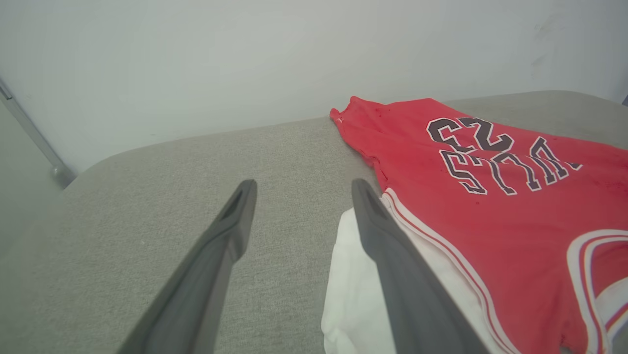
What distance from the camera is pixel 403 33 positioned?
0.583 metres

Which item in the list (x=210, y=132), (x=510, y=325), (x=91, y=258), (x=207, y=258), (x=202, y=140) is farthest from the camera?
(x=210, y=132)

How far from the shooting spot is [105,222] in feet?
0.905

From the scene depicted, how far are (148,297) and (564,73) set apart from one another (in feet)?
3.821

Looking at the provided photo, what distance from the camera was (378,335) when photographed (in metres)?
0.170

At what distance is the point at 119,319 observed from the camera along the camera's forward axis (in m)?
0.187

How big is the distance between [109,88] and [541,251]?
80.5 cm

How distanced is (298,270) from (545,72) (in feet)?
3.202

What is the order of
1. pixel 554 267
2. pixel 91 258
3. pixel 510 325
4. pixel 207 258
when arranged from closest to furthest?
pixel 207 258 < pixel 510 325 < pixel 554 267 < pixel 91 258

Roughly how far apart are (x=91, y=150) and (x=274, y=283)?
2.334 ft

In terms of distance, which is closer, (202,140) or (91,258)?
(91,258)

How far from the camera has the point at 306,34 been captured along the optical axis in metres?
0.551

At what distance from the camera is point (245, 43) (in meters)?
0.540

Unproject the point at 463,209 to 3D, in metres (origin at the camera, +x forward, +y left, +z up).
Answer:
(0.245, -0.157, -0.041)

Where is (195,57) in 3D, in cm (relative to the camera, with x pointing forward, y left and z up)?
(54.0, 26.5, 25.7)

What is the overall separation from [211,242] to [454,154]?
31.6 cm

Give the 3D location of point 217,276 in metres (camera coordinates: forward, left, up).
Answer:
(0.068, 0.027, -0.030)

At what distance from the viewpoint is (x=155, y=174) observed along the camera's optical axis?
1.145 ft

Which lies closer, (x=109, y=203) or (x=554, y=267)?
(x=554, y=267)

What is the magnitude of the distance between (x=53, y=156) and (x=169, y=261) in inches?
26.62

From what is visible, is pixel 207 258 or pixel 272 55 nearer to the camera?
pixel 207 258

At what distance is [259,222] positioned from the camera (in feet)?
0.829

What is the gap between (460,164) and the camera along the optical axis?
0.292 m
